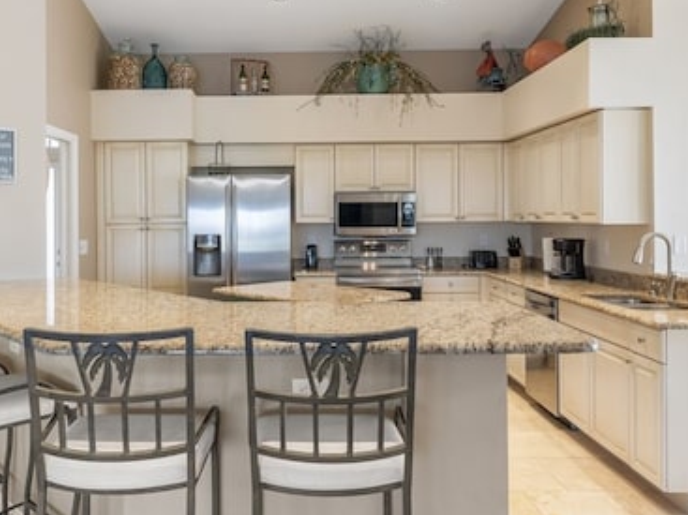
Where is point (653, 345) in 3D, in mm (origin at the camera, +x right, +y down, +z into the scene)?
(1459, 409, 3201)

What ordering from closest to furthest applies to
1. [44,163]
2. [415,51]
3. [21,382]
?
[21,382]
[44,163]
[415,51]

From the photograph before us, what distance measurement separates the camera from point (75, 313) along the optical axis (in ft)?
7.09

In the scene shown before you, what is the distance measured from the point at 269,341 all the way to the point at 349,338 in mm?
264

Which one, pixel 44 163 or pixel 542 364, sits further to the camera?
pixel 542 364

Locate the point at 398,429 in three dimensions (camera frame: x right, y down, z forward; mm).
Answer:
(155, 510, 1947)

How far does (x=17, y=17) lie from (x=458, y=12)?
139 inches

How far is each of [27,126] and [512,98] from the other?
3840mm

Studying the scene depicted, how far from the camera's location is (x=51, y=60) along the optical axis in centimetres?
401

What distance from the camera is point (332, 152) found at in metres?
5.63

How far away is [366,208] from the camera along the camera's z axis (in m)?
5.61

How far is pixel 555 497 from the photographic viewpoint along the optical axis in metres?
3.34

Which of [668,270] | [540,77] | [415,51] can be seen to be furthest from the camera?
[415,51]

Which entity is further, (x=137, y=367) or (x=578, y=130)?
(x=578, y=130)

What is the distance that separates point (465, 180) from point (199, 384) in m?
4.19

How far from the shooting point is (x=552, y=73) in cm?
453

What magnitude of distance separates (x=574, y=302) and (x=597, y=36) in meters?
1.68

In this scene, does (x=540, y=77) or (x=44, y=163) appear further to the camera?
(x=540, y=77)

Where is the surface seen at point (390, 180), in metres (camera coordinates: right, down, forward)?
(0.41, -0.70, 5.70)

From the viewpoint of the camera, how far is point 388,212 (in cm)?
562

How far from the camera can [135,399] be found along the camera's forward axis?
62.1 inches

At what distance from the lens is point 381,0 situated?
199 inches

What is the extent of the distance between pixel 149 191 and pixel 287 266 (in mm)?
1349
